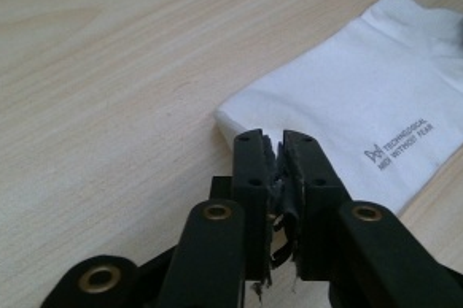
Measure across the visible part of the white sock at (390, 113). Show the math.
Physical size ≈ 8.2 cm
Edges: (331, 38), (434, 168)
Apparent size = √((434 - 331)² + (168 - 38)²) = 166 px
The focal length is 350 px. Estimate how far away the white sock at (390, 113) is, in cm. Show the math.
Depth = focal length × physical size / apparent size = 350 × 8.2 / 166 = 17.3 cm
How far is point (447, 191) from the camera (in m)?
0.15
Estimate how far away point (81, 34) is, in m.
0.16
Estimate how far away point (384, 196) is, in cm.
13.4
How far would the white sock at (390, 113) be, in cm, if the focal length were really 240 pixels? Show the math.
Depth = focal length × physical size / apparent size = 240 × 8.2 / 166 = 11.9 cm
